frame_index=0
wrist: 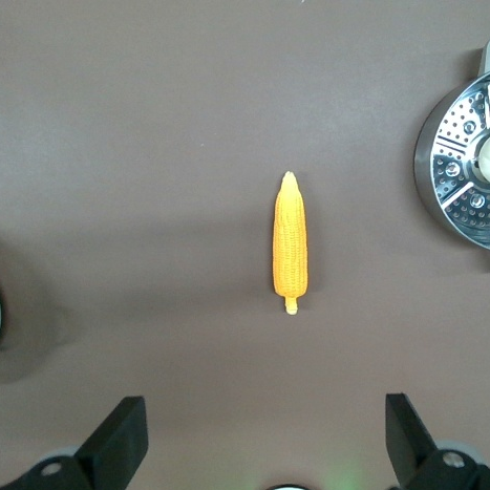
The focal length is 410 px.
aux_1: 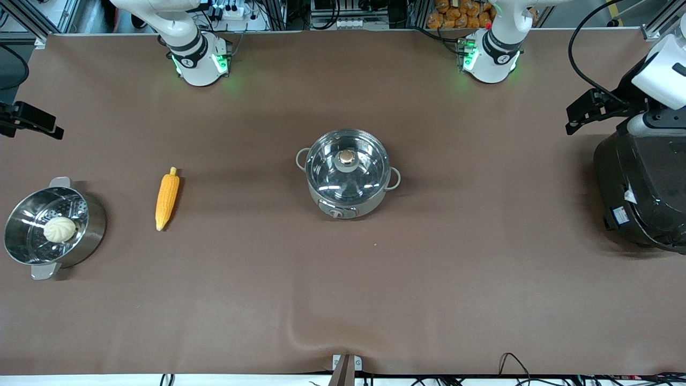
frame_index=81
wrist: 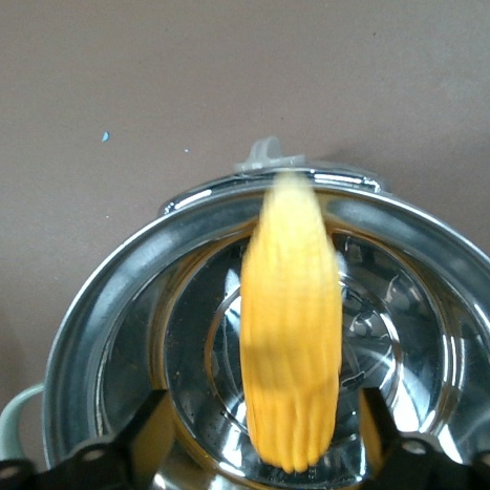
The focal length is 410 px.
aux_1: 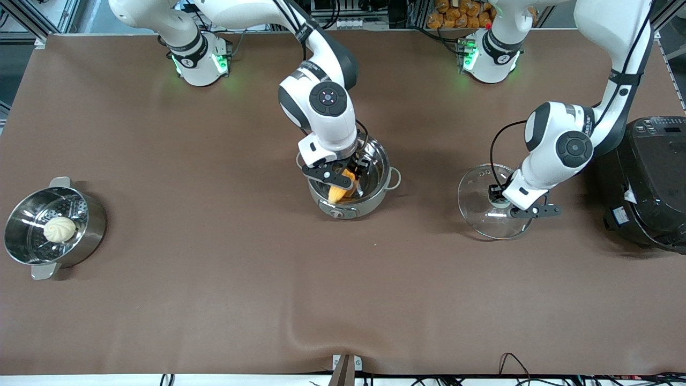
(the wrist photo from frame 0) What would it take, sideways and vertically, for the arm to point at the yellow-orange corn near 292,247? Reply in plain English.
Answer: Shift it 1.2 centimetres to the right and 2.1 centimetres up.
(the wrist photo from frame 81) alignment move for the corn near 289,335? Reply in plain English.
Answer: 0.9 centimetres to the right and 2.2 centimetres up should do it.
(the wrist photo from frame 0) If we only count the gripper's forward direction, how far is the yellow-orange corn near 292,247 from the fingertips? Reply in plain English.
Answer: The yellow-orange corn near 292,247: 41.2 centimetres.
